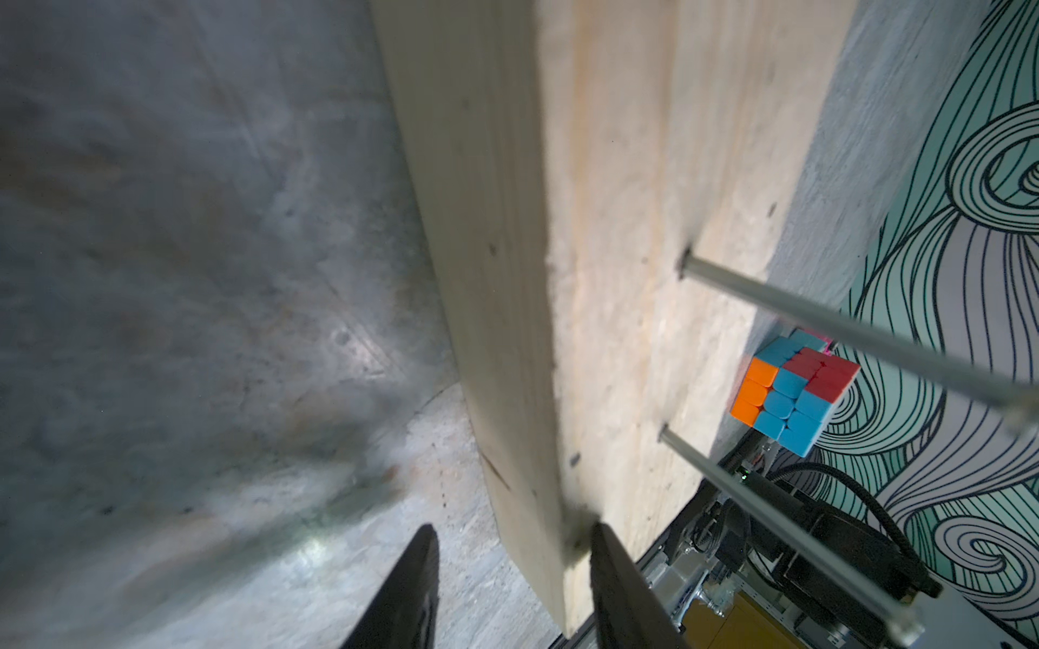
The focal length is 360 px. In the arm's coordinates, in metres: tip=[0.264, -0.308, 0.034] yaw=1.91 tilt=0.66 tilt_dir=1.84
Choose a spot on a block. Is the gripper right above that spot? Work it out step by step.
Block: at (777, 402)
Going straight down, the gripper lands at: (462, 471)
Offset right in the picture ~ 0.252 m
Offset up in the picture ~ -0.088 m (measured parallel to the ground, though from here the point appears above the landing spot)
Picture right, in the arm's axes = (cos(yaw), sin(yaw)) = (cos(1.91), sin(1.91)) = (-0.333, 0.943)
Picture up, in the arm's axes = (-sin(yaw), cos(yaw)) = (-0.943, -0.333)
Move = offset right * picture right + offset up * picture up = 0.252 * (-0.333, 0.943) + (-0.088) * (-0.943, -0.333) = (-0.001, 0.267) m
Goal = tip + move = (0.264, -0.308) + (-0.001, 0.267) = (0.263, -0.041) m
Length of the move = sqrt((-0.001)**2 + 0.267**2) = 0.267 m
Lined up (within 0.02 m)? 0.267 >= 0.02, so no
